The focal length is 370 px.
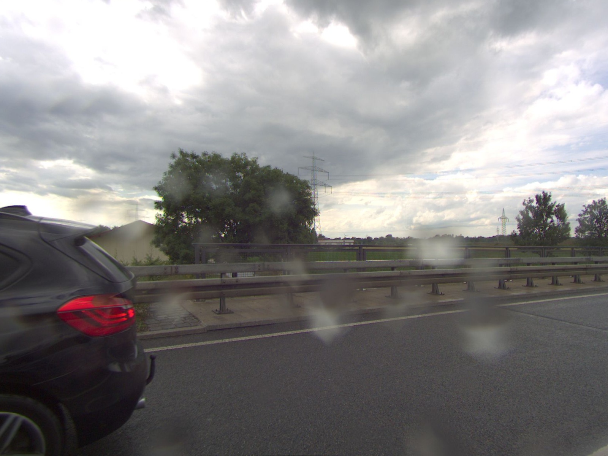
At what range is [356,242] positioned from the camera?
9.27m

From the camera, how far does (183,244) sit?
2.50m

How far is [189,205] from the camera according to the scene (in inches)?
1013

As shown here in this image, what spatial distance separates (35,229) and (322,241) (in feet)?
23.0

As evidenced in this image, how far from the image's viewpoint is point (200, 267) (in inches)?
98.9

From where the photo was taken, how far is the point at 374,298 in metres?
7.91

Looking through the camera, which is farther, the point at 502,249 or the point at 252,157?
the point at 252,157

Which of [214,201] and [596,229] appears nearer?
[214,201]

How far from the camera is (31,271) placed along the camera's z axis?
1.94m

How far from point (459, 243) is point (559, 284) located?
3.09 meters

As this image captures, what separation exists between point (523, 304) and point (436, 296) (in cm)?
186

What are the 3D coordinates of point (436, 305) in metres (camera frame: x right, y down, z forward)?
(2.75, 1.55, 7.81)

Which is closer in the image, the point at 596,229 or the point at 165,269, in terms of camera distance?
the point at 165,269

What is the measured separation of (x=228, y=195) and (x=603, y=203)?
2064 inches

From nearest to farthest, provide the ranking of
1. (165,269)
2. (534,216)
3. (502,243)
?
1. (165,269)
2. (502,243)
3. (534,216)

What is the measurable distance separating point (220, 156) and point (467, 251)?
2119 cm

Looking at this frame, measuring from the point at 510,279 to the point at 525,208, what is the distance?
4196 cm

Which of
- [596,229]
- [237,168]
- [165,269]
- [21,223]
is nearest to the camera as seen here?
[21,223]

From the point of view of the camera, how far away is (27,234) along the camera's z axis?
6.62 feet

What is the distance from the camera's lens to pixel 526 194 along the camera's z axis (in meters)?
48.7

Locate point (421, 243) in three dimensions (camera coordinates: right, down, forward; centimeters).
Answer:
(325, 39, 1040)

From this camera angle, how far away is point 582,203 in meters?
53.0

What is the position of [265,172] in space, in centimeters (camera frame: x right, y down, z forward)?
(-290, -403, 2821)
